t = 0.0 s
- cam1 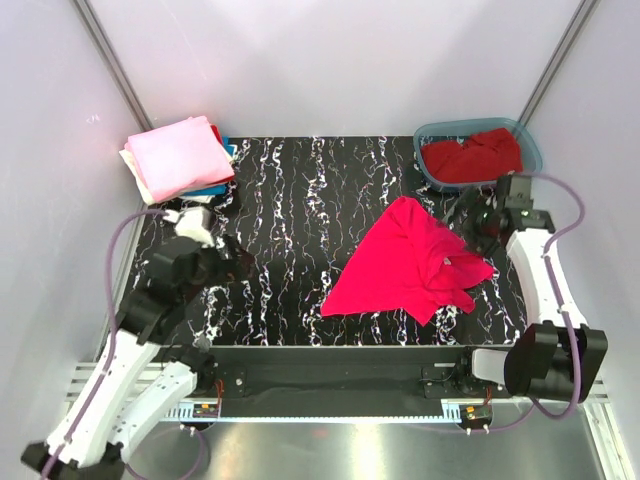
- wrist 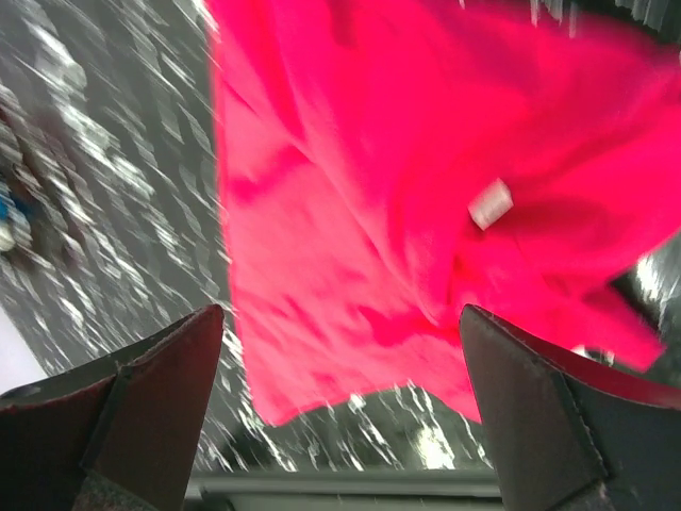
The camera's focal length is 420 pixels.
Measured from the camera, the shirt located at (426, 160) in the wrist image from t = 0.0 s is 243 mm away.
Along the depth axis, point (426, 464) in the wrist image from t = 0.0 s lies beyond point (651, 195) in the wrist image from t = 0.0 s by 173 mm.
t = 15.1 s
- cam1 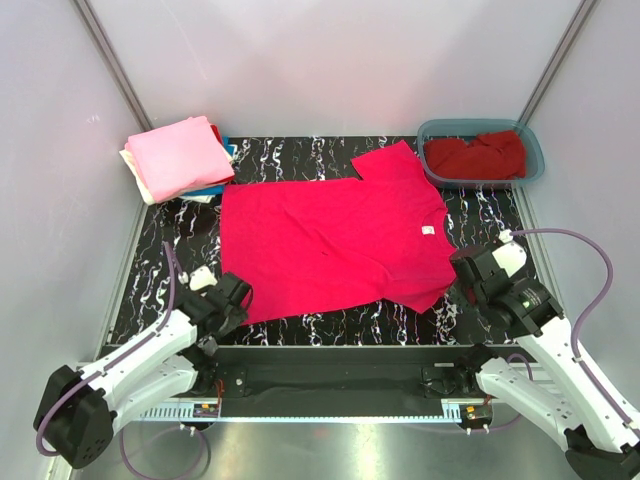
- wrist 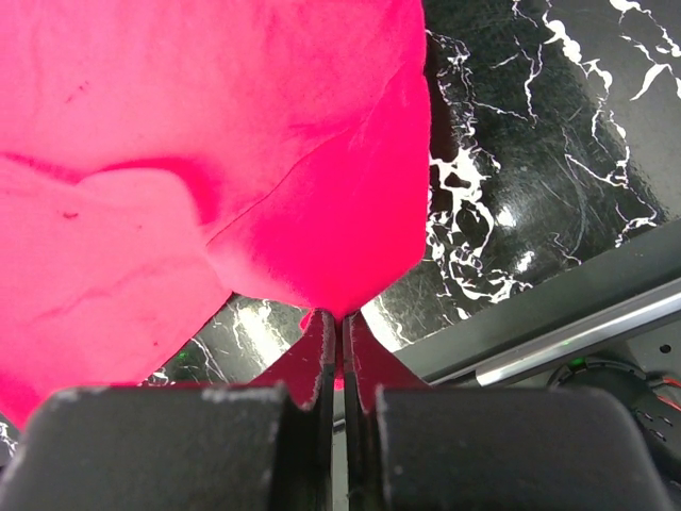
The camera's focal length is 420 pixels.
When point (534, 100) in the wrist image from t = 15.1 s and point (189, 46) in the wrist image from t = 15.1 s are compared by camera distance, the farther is point (189, 46) in the wrist image from t = 15.1 s.
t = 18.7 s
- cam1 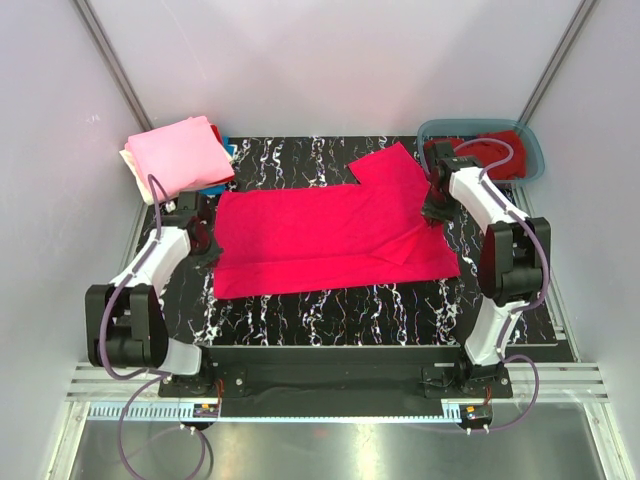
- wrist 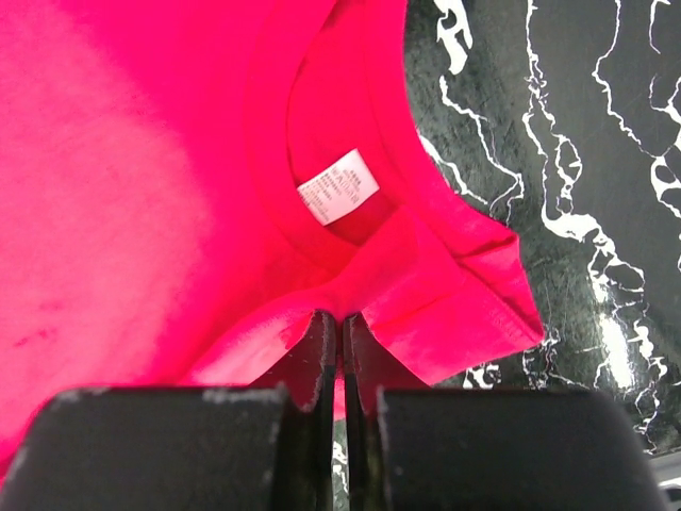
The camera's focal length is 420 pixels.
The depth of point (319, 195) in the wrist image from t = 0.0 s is 300 mm.
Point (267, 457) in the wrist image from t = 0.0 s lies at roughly 506 mm from the camera.
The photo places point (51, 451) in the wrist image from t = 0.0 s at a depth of 63 mm.
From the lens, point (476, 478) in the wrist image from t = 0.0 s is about 361 mm away.
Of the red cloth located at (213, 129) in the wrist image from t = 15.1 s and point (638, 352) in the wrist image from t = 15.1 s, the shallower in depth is point (638, 352) in the wrist image from t = 15.1 s.
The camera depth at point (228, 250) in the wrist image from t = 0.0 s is 394 mm.
